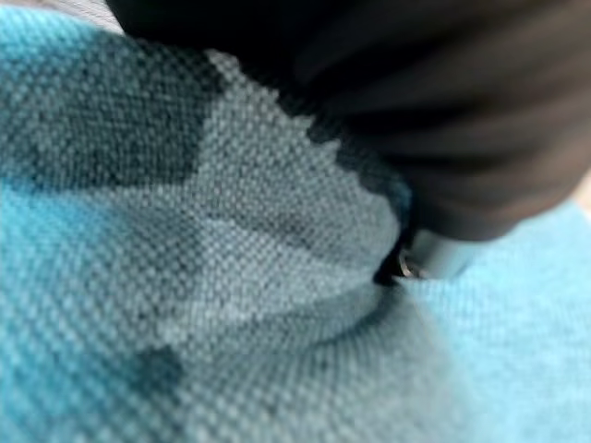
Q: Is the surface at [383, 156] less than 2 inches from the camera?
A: No.
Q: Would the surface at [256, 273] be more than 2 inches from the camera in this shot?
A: Yes.
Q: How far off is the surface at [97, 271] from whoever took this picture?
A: 2.6 inches.
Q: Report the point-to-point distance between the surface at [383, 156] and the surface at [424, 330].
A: 1.9 inches.
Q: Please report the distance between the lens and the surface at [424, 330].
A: 3.2 inches.
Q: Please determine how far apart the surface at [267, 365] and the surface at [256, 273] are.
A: 0.9 inches.
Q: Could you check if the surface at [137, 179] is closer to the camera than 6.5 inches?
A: Yes.
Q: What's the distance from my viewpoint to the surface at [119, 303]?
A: 2.5 inches.
